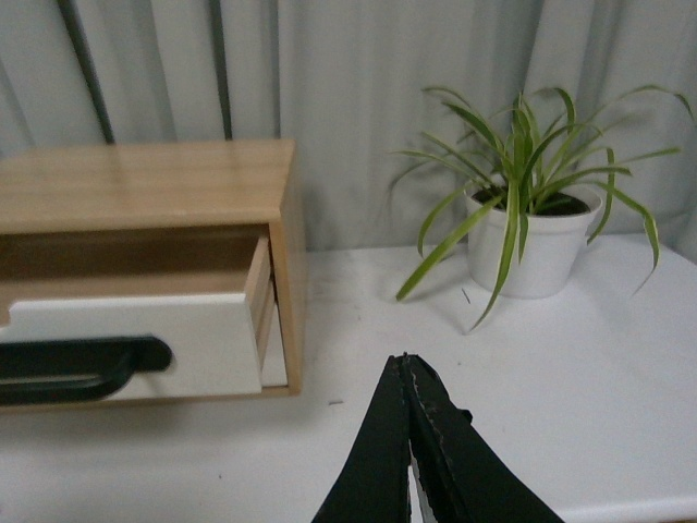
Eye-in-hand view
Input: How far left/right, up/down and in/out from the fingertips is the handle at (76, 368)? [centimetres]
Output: 17.2 left, 11.3 down and 11.7 forward
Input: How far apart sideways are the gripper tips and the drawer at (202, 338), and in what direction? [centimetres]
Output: 10.1 left
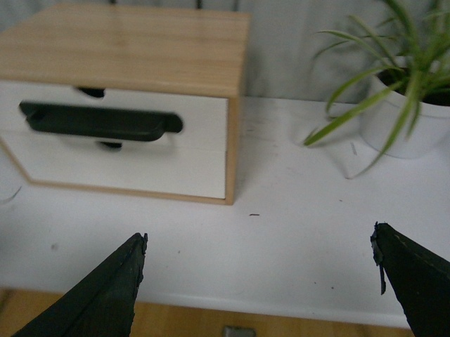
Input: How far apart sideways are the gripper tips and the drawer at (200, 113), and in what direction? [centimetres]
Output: 3.8 left
